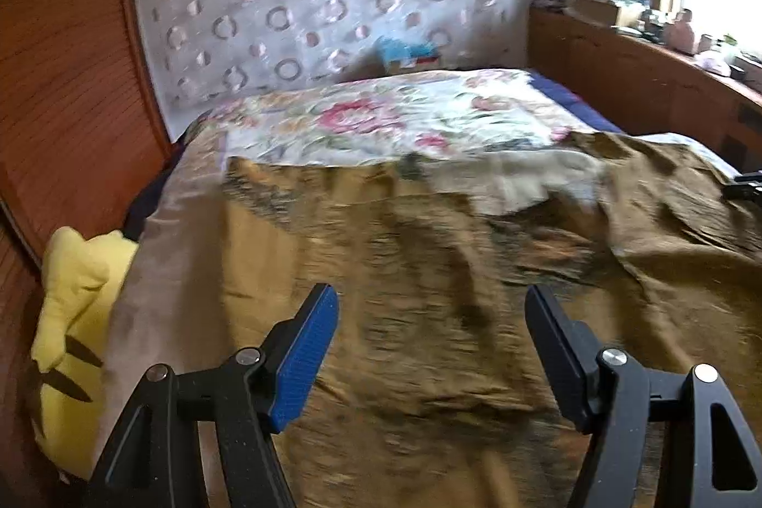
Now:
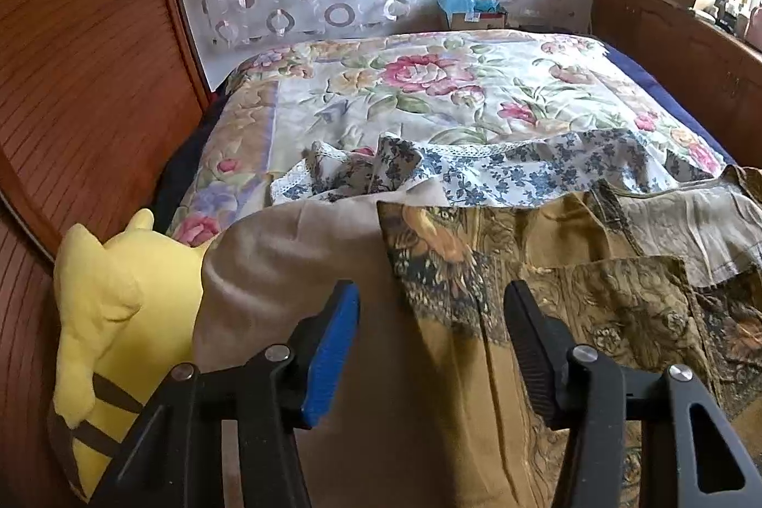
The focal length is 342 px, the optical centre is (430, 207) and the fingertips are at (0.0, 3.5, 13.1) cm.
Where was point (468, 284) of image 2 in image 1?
[269, 197]
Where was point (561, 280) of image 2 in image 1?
[355, 210]
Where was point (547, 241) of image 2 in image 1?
[353, 189]
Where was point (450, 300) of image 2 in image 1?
[250, 198]
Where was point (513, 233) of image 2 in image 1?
[322, 182]
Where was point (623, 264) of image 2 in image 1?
[407, 199]
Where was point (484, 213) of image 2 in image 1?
[301, 168]
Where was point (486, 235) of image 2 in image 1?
[301, 181]
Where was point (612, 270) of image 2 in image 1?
[395, 202]
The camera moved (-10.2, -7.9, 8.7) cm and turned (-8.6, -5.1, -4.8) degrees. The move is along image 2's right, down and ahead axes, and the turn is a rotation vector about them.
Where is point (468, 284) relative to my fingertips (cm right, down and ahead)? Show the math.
Match in image 1: (269, 197)
Lens distortion: too large to triangulate
Estimated depth ≈ 13.7 cm
Right of the camera = (x - centre x) × depth / focal length = (468 - 430) × 13.7 / 342 = 1.5 cm
Down from the camera = (y - centre y) × depth / focal length = (284 - 207) × 13.7 / 342 = 3.1 cm
Offset = (right, down, depth) - fingertips = (1.5, 3.1, 13.7) - (0.0, 3.5, 13.1) = (1.5, -0.4, 0.6) cm
Between the fingers? maybe
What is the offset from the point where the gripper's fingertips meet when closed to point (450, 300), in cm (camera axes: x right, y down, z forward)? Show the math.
Match in image 1: (250, 198)
Lens distortion: large, but it has little effect on this depth
Corrected for the turn = (250, 198) rotated by (8.6, 5.1, 4.8) degrees = (288, 134)
Disparity in y = 134 - 300 = -166 px
Pixels from centre = 134 - 207 = -73 px
Depth = (focal length × move down - pixels from centre × move ahead) / disparity = (342 × (-7.9) - (-73) × 8.7) / (-166) = (-2701.8 - (-635.1)) / (-166) = -2066.7 / (-166) = 12.4 cm
Right of the camera = (x - centre x) × depth / focal length = (450 - 430) × 12.4 / 342 = 0.7 cm
Down from the camera = (y - centre y) × depth / focal length = (300 - 207) × 12.4 / 342 = 3.4 cm
Offset = (right, down, depth) - fingertips = (0.7, 3.4, 12.4) - (0.0, 3.5, 13.1) = (0.7, -0.1, -0.7) cm
Between the fingers? yes
